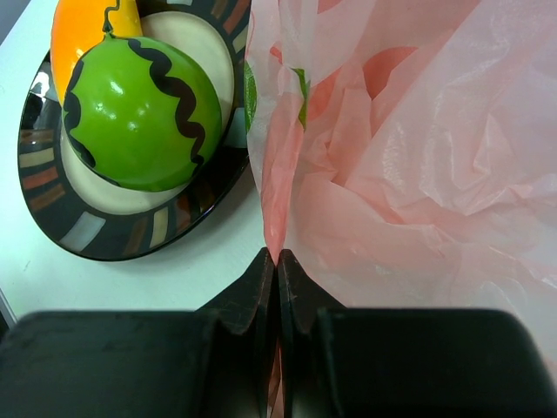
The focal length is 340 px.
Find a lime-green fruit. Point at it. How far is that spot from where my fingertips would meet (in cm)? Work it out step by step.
Where the fingertips would meet: pixel (275, 255), depth ≈ 14.9 cm
Lime-green fruit: pixel (144, 119), depth ≈ 15.6 cm
Forward = object depth - fingertip depth = 15.6 - 14.9 = 0.7 cm
Right of the fingertips ≈ -6.0 cm
Down from the fingertips ≈ -6.1 cm
Distance = sqrt(forward^2 + right^2 + down^2) = sqrt(0.7^2 + (-6.0)^2 + (-6.1)^2) = 8.6 cm
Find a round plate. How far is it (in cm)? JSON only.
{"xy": [97, 219], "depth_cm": 23.5}
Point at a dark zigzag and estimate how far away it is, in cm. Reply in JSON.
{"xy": [171, 86], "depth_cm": 16.0}
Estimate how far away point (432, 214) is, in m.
0.177
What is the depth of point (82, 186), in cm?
25.0
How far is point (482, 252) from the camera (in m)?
0.166
